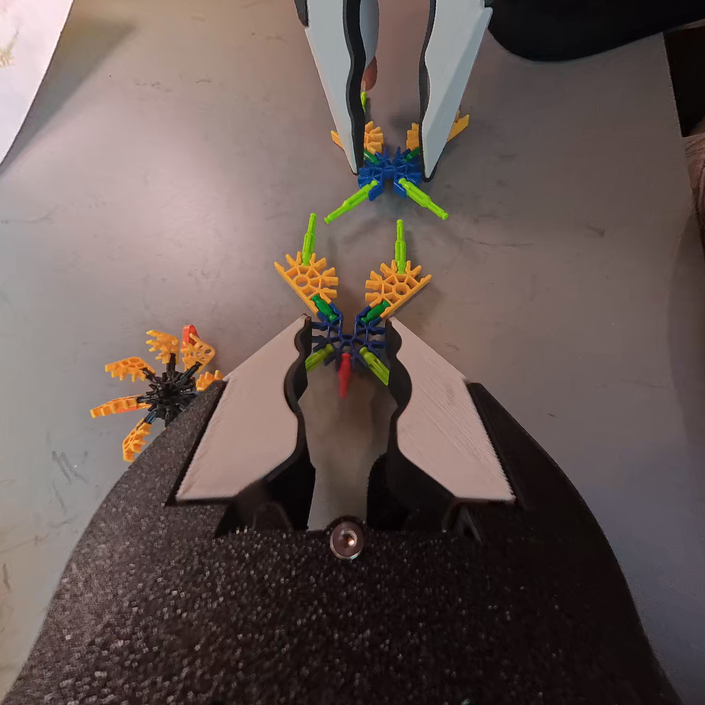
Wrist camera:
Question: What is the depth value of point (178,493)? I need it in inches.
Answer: About 2.5 in from the camera.

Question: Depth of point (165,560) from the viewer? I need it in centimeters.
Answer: Somewhere near 5.3 cm.

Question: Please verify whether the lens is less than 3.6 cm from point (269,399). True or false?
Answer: False.

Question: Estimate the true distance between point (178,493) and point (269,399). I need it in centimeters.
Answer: Roughly 3.2 cm in a straight line.

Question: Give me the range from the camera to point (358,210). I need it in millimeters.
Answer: Roughly 184 mm from the viewpoint.

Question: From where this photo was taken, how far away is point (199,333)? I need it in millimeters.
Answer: Around 176 mm.

